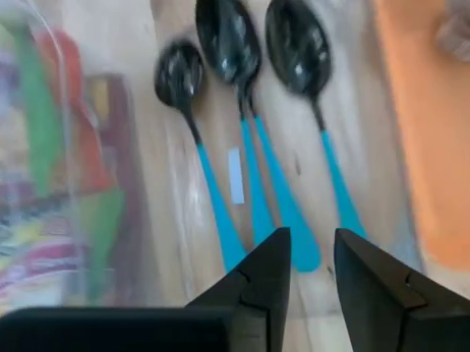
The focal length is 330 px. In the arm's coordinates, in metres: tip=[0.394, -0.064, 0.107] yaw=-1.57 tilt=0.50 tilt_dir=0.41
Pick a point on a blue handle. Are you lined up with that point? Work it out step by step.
Blue handle: at (233, 249)
Going straight down, the gripper lands at: (336, 228)
Offset right in the picture ≈ -0.073 m
Offset up in the picture ≈ -0.016 m
Picture right, in the arm's axes = (cos(yaw), sin(yaw)) = (cos(-1.57), sin(-1.57)) = (0.001, -1.000)
Picture up, in the arm's axes = (-sin(yaw), cos(yaw)) = (1.000, 0.001)
Move = offset right * picture right + offset up * picture up = -0.073 * (0.001, -1.000) + (-0.016) * (1.000, 0.001) = (-0.016, 0.073) m
New position = tip + move = (0.394, -0.064) + (-0.016, 0.073) = (0.378, 0.009) m
Distance to move = sqrt((-0.016)^2 + 0.073^2) = 0.075 m
Lined up (within 0.02 m)? 0.075 >= 0.02, so no
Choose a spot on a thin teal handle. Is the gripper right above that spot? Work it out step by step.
Thin teal handle: at (305, 250)
Going straight down, the gripper lands at: (336, 228)
Offset right in the picture ≈ -0.020 m
Offset up in the picture ≈ -0.016 m
Picture right, in the arm's axes = (cos(yaw), sin(yaw)) = (cos(-1.57), sin(-1.57)) = (0.001, -1.000)
Picture up, in the arm's axes = (-sin(yaw), cos(yaw)) = (1.000, 0.001)
Move = offset right * picture right + offset up * picture up = -0.020 * (0.001, -1.000) + (-0.016) * (1.000, 0.001) = (-0.016, 0.020) m
New position = tip + move = (0.394, -0.064) + (-0.016, 0.020) = (0.378, -0.044) m
Distance to move = sqrt((-0.016)^2 + 0.020^2) = 0.026 m
Lined up (within 0.02 m)? 0.026 >= 0.02, so no
